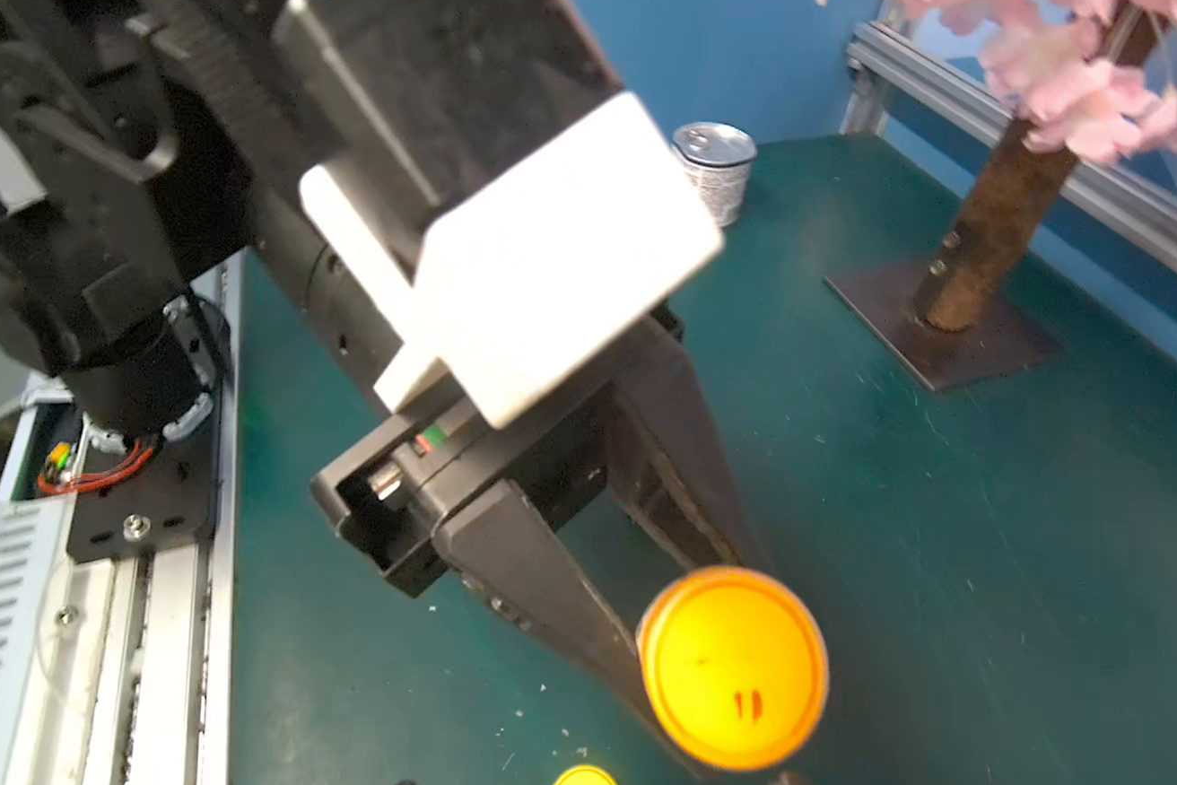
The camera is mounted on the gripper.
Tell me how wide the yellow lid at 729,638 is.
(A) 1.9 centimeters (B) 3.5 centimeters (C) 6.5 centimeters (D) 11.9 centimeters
B
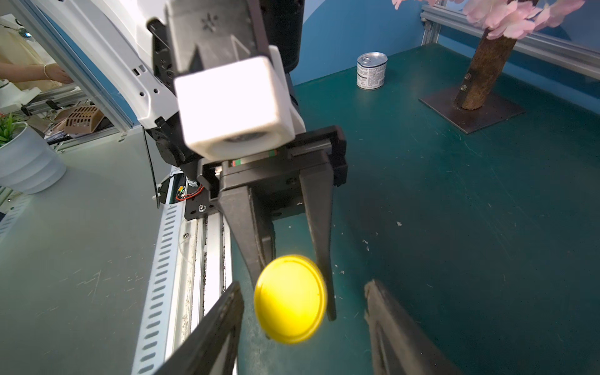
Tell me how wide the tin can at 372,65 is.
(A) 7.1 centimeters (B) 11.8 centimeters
A
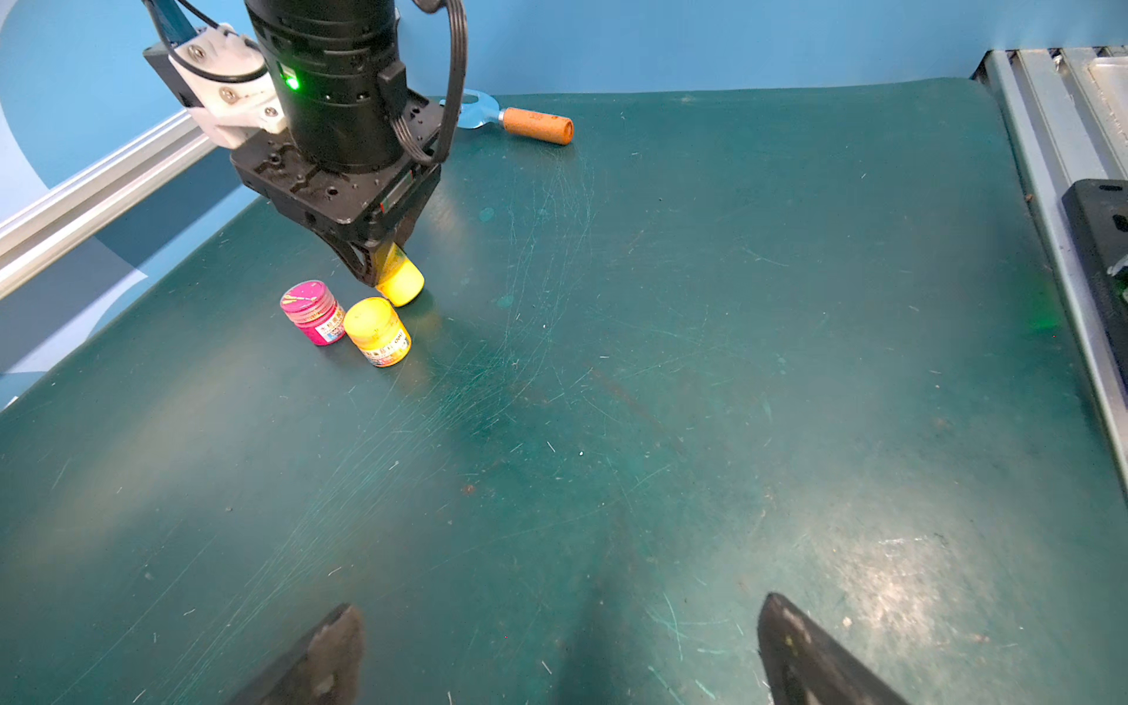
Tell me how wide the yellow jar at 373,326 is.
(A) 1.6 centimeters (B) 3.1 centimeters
B
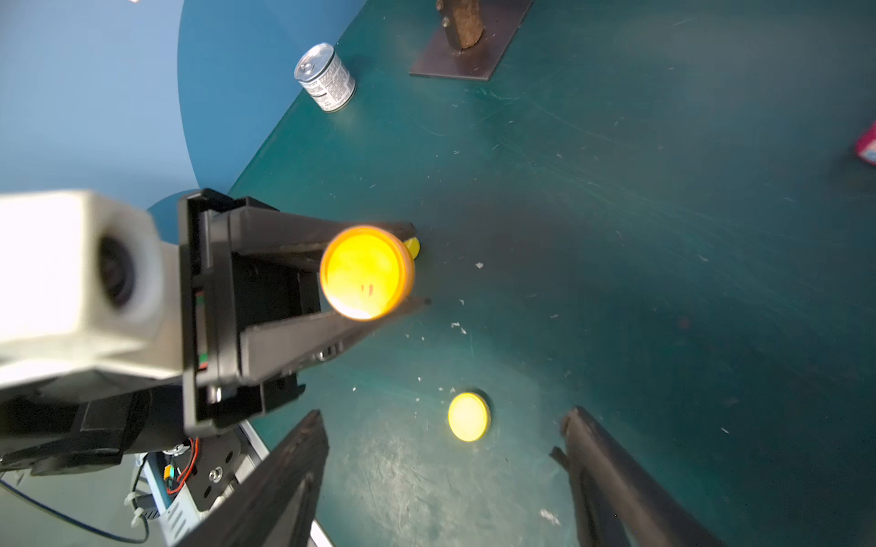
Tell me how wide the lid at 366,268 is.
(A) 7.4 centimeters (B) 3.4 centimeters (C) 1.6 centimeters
B
